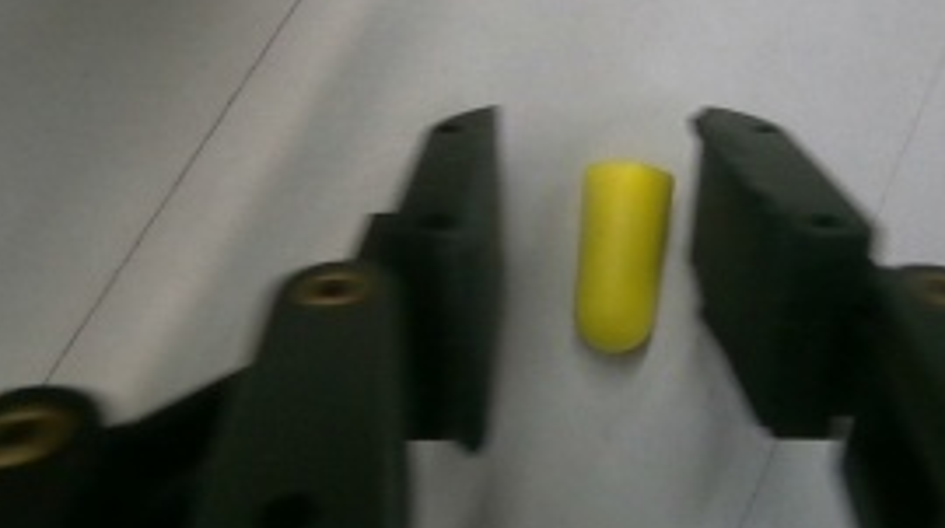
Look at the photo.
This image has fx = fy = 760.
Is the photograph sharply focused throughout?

No, the image is rather soft, and the nearer parts of the gripper are noticeably blurred.

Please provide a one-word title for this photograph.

Gripper

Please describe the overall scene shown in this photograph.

Two dark gripper jaws extend over a pale surface marked with thin dark lines. A smooth yellow cylindrical object with a rounded end lies between the jaws. Brass-coloured round fittings are visible on the dark parts of the gripper.

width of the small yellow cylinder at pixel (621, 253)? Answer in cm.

1.1 centimeters.

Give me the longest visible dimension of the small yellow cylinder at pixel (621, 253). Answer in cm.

2.5 centimeters.

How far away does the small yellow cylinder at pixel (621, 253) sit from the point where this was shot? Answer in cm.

9.6 centimeters.

